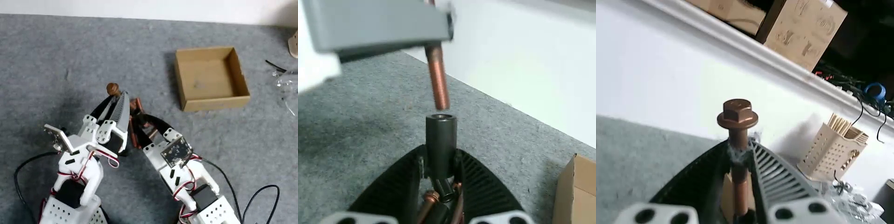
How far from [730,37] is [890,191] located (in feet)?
3.718

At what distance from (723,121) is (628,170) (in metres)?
0.276

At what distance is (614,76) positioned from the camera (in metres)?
0.397

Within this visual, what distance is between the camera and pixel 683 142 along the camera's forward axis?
1.534ft

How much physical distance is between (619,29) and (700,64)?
0.156 metres

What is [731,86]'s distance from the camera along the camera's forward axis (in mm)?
505

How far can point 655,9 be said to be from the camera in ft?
1.240

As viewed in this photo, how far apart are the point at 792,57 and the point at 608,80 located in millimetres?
434

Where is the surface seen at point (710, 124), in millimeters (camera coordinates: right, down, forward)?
(-86, 30, 528)

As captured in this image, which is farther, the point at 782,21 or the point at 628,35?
the point at 782,21

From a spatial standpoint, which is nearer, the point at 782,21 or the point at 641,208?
the point at 641,208

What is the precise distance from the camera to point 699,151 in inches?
18.37

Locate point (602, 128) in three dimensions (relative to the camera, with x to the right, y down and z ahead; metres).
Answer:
(-0.259, 0.029, 0.382)

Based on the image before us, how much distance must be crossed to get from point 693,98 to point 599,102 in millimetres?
180

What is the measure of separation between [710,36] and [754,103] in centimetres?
20.1

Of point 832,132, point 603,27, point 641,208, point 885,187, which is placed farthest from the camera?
point 885,187

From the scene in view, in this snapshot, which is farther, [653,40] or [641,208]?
[653,40]

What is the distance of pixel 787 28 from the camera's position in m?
0.533

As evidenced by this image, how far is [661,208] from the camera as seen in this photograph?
7.3cm

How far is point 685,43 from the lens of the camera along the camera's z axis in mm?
422

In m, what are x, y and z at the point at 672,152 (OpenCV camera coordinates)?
(-0.143, 0.079, 0.416)

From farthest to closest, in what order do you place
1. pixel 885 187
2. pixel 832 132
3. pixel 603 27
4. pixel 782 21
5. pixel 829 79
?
1. pixel 885 187
2. pixel 829 79
3. pixel 832 132
4. pixel 782 21
5. pixel 603 27

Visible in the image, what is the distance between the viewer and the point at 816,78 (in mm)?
583
